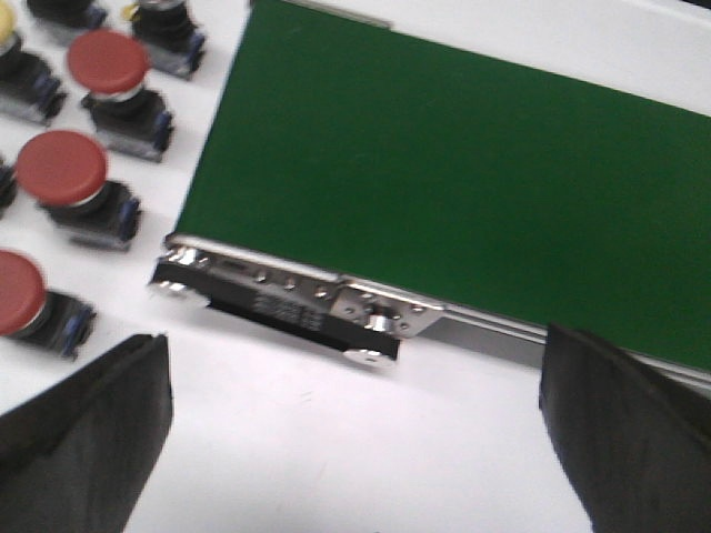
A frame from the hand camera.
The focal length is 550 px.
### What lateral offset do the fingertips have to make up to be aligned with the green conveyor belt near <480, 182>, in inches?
2.6 inches right.

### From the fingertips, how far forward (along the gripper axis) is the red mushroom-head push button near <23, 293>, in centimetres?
10.6 centimetres along the approach axis.

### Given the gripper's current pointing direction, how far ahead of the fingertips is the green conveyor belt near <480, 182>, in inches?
7.0 inches forward.

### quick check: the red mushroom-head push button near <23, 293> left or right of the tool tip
Left, as far as I can tell.

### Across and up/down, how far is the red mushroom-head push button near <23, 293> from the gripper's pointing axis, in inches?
Go 5.2 inches left and 1.0 inches down.

